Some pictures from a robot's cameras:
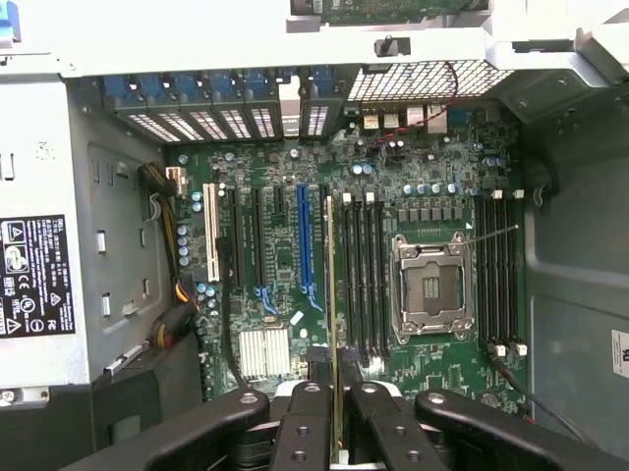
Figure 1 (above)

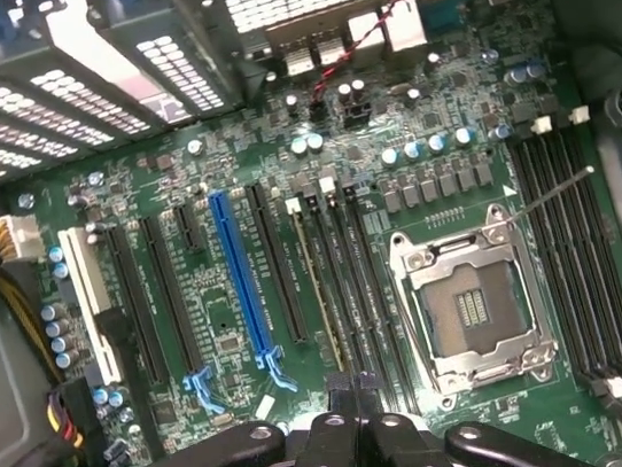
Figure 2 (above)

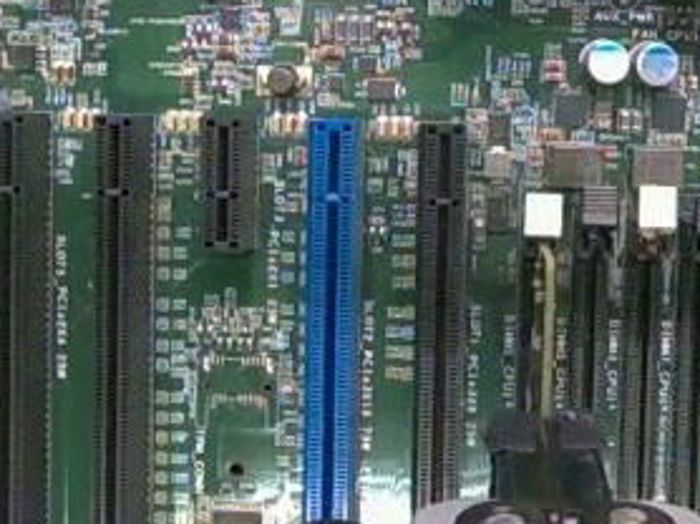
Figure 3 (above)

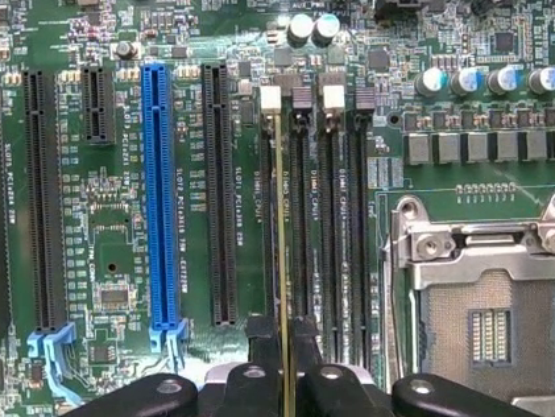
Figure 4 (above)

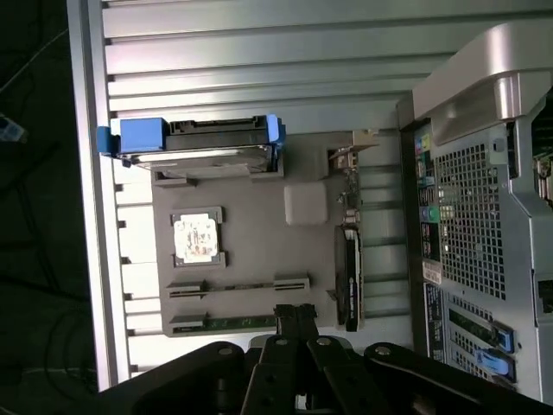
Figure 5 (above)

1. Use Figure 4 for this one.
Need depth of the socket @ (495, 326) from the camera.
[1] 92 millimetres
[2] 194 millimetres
[2]
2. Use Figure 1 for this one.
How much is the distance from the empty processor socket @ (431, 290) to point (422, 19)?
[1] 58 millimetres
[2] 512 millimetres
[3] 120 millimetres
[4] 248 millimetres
[4]
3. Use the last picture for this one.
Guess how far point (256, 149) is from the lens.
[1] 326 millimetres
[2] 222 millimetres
[2]
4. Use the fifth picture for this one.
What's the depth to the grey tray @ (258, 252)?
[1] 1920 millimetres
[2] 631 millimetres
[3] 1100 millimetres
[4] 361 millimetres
[4]
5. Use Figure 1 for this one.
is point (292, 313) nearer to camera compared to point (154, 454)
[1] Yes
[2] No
[2]
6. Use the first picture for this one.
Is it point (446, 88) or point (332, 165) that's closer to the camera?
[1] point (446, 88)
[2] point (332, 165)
[1]
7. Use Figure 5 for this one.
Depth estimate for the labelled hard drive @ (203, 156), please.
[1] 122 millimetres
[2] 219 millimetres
[2]
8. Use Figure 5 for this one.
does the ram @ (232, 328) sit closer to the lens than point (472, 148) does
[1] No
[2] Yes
[1]
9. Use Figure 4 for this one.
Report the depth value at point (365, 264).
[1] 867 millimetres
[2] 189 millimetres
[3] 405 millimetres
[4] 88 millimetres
[2]
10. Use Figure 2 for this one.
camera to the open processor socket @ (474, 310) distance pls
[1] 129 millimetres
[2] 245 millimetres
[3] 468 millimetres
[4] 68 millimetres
[2]
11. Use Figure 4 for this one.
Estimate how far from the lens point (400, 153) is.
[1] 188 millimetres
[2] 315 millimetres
[1]
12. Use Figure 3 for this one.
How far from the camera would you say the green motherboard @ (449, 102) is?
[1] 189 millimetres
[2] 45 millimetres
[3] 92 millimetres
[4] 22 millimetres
[1]
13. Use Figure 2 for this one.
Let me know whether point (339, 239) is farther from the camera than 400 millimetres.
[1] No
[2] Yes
[1]
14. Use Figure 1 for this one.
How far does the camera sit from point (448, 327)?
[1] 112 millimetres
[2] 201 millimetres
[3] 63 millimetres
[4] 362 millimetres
[4]
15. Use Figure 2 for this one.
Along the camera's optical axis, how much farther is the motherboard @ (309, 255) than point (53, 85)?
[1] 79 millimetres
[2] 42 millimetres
[1]
